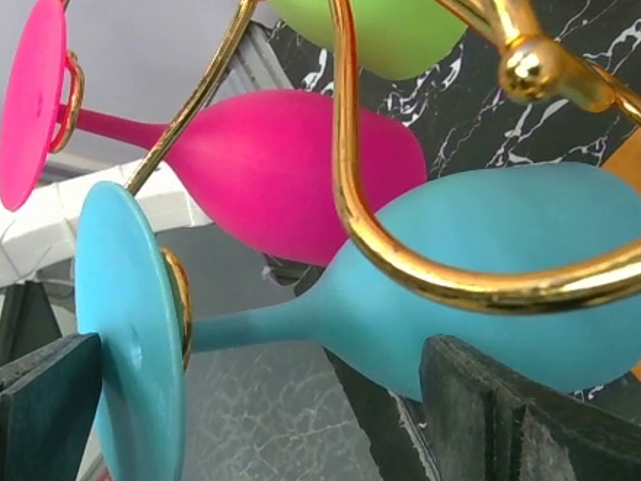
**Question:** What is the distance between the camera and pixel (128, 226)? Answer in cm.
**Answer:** The camera is 11.9 cm from pixel (128, 226).

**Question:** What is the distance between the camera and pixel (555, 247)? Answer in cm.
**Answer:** The camera is 17.3 cm from pixel (555, 247).

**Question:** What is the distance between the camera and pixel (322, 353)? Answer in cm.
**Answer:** The camera is 56.0 cm from pixel (322, 353).

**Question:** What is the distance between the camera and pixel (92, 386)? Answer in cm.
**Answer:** The camera is 13.4 cm from pixel (92, 386).

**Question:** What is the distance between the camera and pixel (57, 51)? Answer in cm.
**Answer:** The camera is 17.4 cm from pixel (57, 51).

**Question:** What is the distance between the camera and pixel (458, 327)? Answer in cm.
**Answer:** The camera is 16.1 cm from pixel (458, 327).

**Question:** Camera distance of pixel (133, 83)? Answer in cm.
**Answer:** About 75.5 cm.

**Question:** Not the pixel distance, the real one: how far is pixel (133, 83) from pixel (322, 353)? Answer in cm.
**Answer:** Roughly 44.8 cm in a straight line.

